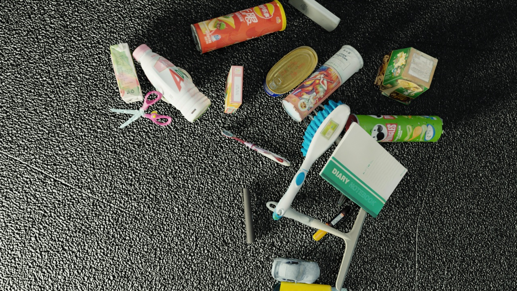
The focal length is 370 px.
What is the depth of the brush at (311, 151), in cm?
87.4
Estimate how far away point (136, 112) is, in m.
0.816
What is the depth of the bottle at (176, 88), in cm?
82.4
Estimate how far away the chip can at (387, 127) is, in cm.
93.6
